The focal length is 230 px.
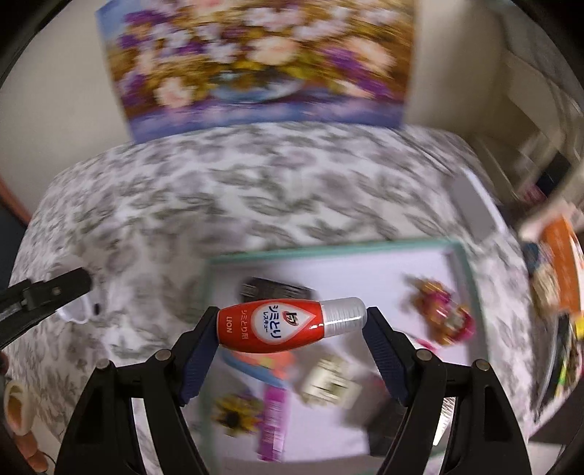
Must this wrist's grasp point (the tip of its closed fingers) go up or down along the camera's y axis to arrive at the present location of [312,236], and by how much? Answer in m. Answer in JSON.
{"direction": "up", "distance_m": 0.054}

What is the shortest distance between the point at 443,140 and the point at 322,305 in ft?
1.523

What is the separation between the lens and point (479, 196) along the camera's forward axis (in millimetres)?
222

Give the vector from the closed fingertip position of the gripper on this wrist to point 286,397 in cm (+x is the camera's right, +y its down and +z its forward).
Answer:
(-0.5, 9.5, 4.2)

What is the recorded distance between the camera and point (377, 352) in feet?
0.298

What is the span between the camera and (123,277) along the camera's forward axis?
242mm

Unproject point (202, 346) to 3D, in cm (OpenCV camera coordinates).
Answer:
(-3.8, 4.0, 8.4)

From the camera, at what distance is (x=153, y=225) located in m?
0.275

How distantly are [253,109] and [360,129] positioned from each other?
199mm

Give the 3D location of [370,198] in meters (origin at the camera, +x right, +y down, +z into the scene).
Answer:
(0.106, -0.070, 0.278)

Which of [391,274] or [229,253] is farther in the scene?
[229,253]

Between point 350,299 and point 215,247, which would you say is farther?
point 215,247

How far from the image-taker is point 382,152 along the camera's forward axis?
0.321 meters

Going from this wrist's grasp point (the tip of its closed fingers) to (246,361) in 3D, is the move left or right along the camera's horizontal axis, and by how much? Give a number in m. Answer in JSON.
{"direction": "left", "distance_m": 0.039}

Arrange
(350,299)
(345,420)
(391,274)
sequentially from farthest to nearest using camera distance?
1. (391,274)
2. (345,420)
3. (350,299)

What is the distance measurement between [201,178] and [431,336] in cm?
36.2

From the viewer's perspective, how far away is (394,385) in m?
0.070

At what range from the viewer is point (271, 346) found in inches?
3.99

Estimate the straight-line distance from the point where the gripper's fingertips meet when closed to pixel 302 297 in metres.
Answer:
0.065

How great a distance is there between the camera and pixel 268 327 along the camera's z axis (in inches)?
4.01

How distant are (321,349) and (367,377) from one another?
0.055 metres

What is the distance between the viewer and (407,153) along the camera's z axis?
12.65 inches

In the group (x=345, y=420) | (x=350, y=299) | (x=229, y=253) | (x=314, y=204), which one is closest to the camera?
(x=350, y=299)

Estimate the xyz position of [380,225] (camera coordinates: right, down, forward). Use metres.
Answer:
(0.110, -0.031, 0.259)

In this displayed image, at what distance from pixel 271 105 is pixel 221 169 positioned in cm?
15.7

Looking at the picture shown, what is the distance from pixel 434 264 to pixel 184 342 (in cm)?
26.4
